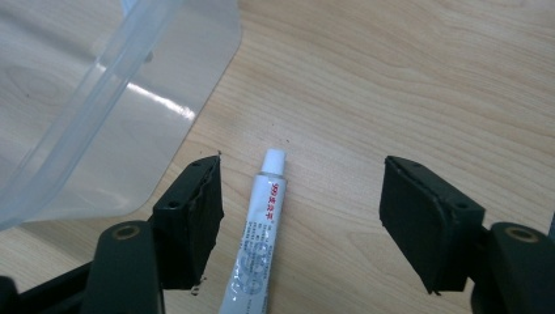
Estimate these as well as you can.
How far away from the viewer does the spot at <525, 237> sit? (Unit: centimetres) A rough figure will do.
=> 6 centimetres
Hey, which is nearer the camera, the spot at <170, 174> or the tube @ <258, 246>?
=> the tube @ <258, 246>
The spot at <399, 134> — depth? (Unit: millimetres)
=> 203 millimetres
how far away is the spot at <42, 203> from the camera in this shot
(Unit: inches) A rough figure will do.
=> 8 inches
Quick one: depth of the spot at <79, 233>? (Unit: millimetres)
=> 189 millimetres
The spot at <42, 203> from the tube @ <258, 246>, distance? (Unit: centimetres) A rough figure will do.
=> 15 centimetres
